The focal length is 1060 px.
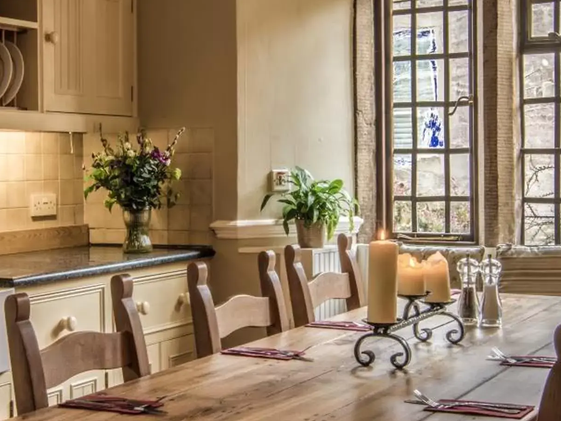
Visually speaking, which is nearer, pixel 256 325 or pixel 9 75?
pixel 256 325

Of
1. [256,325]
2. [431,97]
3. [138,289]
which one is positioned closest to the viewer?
[256,325]

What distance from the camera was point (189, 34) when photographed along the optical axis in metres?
4.65

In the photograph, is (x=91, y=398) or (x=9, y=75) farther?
(x=9, y=75)

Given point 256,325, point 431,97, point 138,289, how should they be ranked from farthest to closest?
point 431,97 → point 138,289 → point 256,325

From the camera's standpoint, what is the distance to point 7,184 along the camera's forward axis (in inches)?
175

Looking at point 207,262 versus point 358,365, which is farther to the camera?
point 207,262

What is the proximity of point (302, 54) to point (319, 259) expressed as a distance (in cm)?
94

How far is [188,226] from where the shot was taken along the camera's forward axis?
185 inches

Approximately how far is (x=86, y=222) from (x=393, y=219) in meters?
1.43

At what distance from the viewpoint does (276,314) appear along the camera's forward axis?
125 inches

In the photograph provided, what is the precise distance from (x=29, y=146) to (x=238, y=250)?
3.32 ft

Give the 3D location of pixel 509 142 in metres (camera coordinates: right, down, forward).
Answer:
(1.01, -0.30, 4.68)

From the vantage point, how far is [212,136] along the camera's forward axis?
4.62 meters

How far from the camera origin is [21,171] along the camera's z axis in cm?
452

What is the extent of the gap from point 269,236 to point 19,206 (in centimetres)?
108

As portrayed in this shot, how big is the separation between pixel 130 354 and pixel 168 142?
2.35 meters

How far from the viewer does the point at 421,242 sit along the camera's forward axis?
4.88 meters

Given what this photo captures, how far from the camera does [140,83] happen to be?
4.79 metres

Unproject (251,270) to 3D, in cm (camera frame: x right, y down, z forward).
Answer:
(-13, 26, 456)

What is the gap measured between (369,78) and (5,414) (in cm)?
235

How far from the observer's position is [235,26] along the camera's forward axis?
14.9ft

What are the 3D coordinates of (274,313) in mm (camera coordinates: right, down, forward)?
(-17, 305, 3163)
